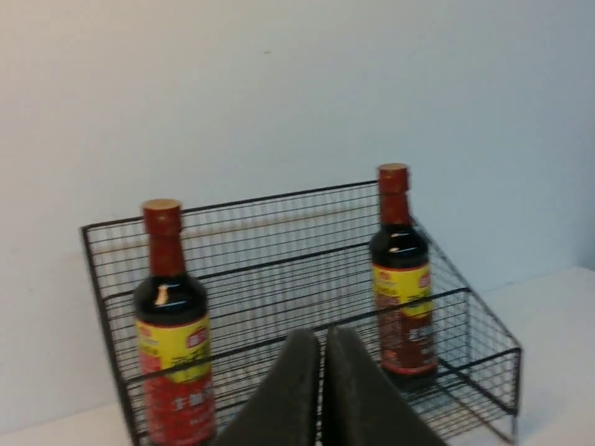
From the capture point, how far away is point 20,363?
2.083 feet

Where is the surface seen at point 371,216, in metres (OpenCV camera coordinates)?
(0.104, -0.009, 0.785)

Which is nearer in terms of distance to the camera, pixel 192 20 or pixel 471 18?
pixel 192 20

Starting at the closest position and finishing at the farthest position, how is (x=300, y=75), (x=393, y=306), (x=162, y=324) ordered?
1. (x=162, y=324)
2. (x=393, y=306)
3. (x=300, y=75)

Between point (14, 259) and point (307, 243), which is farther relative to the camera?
point (307, 243)

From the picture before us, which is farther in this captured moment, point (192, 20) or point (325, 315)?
point (325, 315)

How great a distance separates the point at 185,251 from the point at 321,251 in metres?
0.188

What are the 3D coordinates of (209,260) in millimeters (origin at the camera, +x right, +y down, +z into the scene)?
(-108, 46, 690)

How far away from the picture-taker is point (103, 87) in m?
0.589

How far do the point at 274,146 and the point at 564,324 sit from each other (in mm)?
511

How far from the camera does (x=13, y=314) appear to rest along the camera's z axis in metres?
0.614

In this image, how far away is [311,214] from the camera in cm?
74.1

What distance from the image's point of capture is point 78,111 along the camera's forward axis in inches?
22.98

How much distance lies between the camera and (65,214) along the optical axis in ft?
1.990

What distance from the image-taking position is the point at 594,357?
744mm

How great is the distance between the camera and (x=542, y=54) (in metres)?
0.847

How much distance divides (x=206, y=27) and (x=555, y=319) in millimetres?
647

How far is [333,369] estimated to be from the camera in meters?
0.098

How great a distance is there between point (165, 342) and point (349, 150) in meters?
0.375

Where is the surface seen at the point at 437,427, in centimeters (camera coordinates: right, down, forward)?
(15.5, 22.8, 61.8)

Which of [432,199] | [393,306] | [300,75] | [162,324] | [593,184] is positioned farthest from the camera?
[593,184]

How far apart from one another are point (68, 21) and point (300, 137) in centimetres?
28.4

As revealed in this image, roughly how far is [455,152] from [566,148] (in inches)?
9.30
